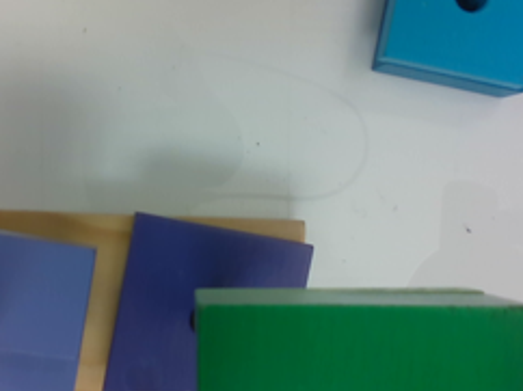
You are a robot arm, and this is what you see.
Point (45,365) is 0.085 m above the table.
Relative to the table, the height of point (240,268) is 0.034 m.
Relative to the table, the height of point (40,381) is 0.083 m.
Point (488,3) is 0.025 m above the table.
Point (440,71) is 0.020 m above the table.
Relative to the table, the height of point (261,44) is 0.000 m.
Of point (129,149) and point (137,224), point (129,149) is lower.
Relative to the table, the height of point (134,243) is 0.032 m.
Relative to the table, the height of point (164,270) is 0.033 m.
